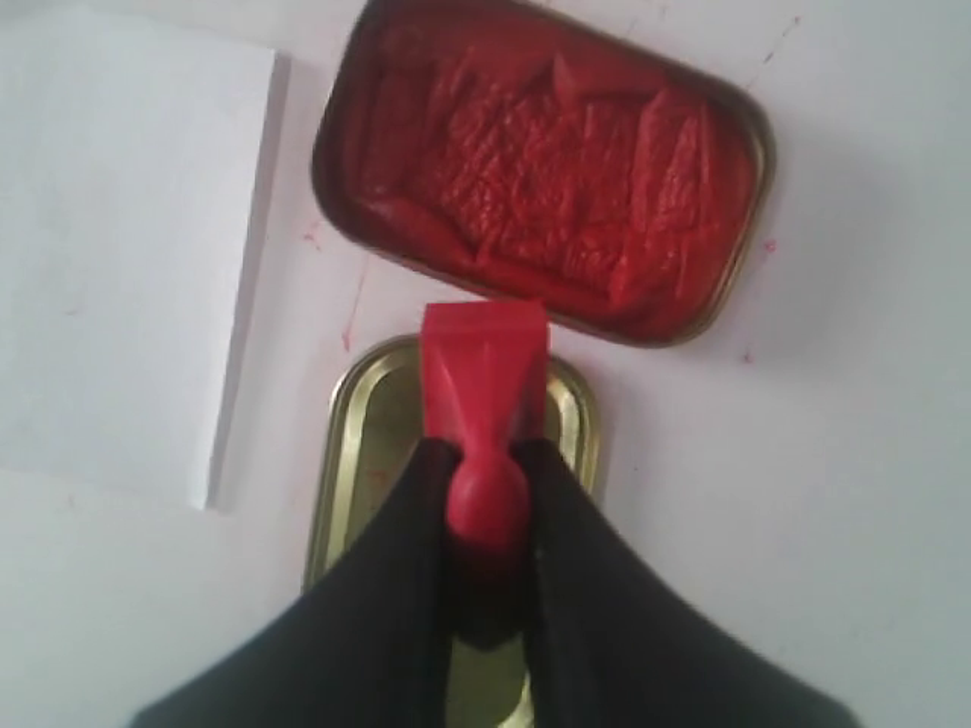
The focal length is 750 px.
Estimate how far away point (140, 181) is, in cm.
23.5
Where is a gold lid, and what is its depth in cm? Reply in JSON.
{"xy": [352, 440], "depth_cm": 23.7}
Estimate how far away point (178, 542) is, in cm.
23.6
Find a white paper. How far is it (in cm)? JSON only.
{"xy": [123, 244], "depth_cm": 23.5}
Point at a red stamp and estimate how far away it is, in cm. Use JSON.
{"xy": [483, 357], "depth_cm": 11.6}
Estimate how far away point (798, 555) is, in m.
0.25
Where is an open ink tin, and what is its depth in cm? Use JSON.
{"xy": [546, 169], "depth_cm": 23.5}
